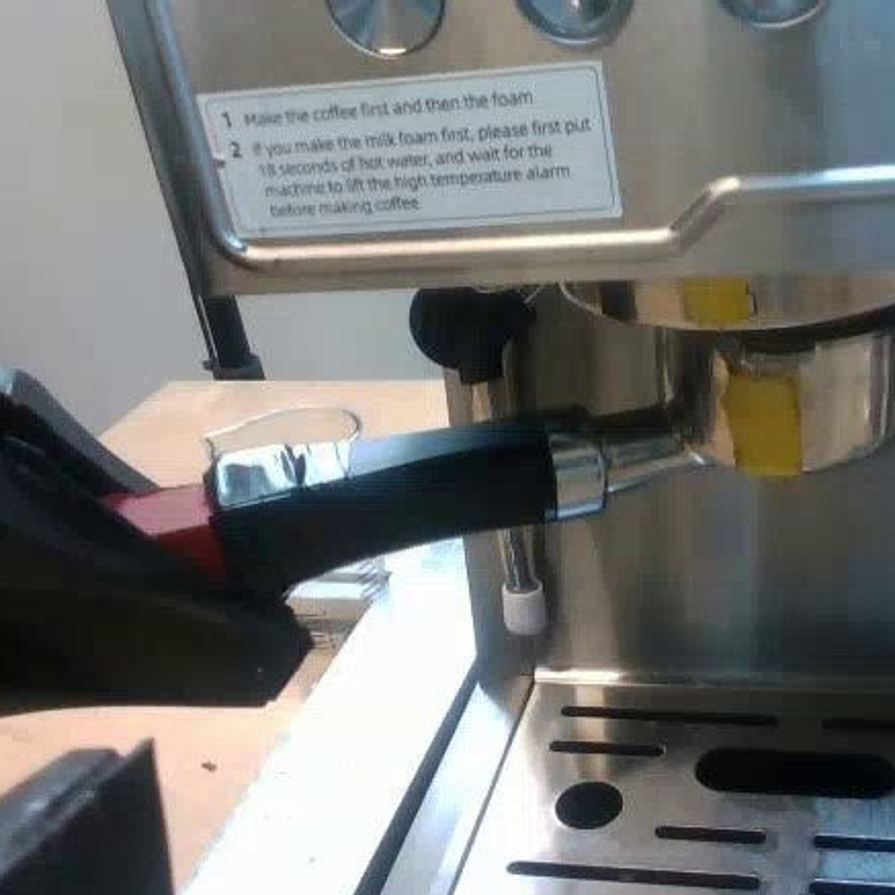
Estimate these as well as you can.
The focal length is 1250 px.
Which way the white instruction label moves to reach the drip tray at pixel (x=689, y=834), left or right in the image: right.
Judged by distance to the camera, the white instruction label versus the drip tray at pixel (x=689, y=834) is closer.
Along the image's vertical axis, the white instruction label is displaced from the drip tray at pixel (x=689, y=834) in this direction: up.
